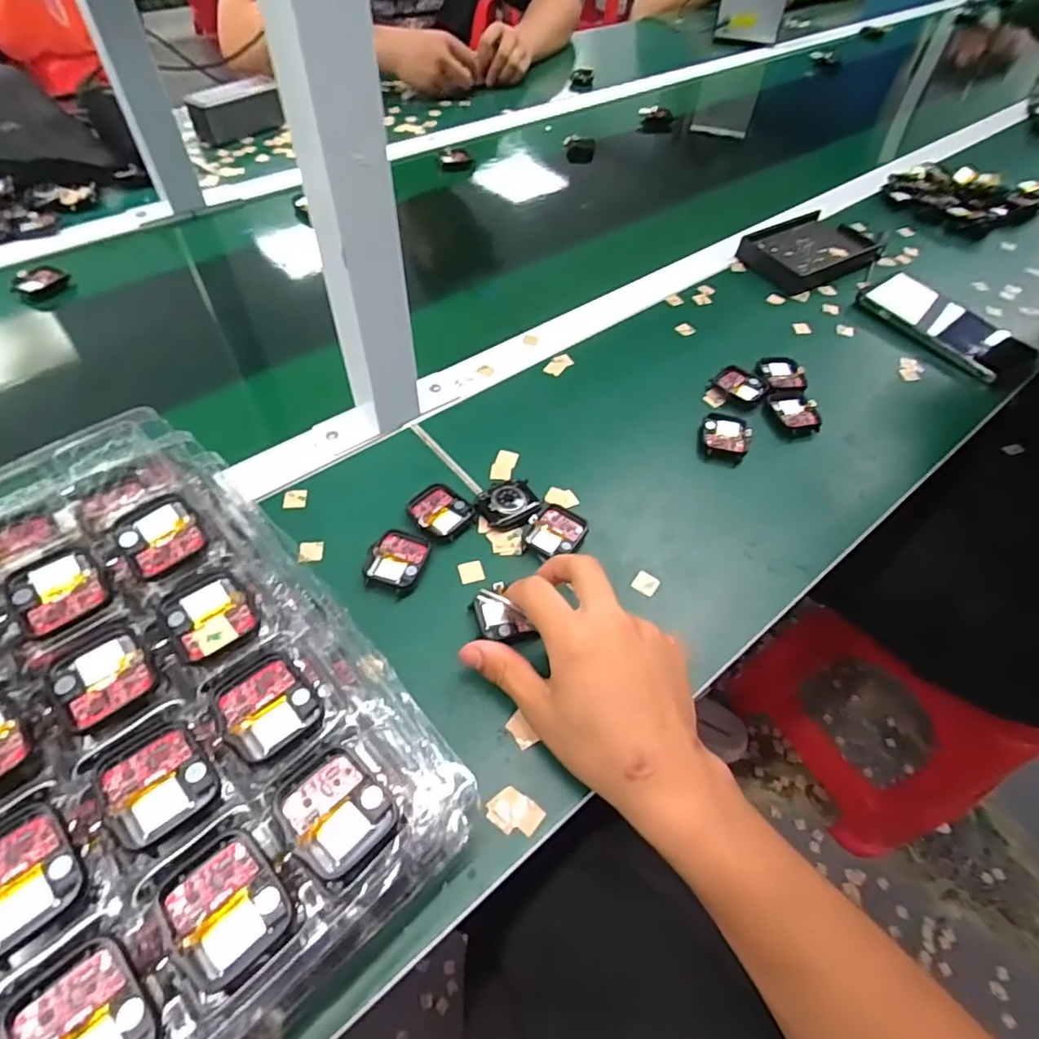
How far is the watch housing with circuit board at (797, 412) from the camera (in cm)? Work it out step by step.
Edge pixels: (768, 415), (820, 415)
True size ≈ 4.5 cm
Apparent size = 820 − 768 = 52 px
Focal length ≈ 590 px
Distance = focal length × true size ÷ apparent size = 590 × 4.5 ÷ 52 = 51.1 cm
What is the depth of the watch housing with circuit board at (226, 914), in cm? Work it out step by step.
Edge pixels: (179, 954), (275, 876)
True size ≈ 4.5 cm
Apparent size = √((275 − 179)² + (954 − 876)²) = 124 px
Distance = focal length × true size ÷ apparent size = 590 × 4.5 ÷ 124 = 21.4 cm
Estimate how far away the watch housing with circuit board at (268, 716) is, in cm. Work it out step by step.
Edge pixels: (225, 737), (308, 683)
True size ≈ 4.4 cm
Apparent size = √((308 − 225)² + (737 − 683)²) = 99 px
Distance = focal length × true size ÷ apparent size = 590 × 4.4 ÷ 99 = 26.2 cm
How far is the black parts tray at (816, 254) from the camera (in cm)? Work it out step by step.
Edge pixels: (755, 274), (869, 236)
True size ≈ 13.8 cm
Apparent size = √((869 − 755)² + (274 − 236)²) = 120 px
Distance = focal length × true size ÷ apparent size = 590 × 13.8 ÷ 120 = 67.8 cm
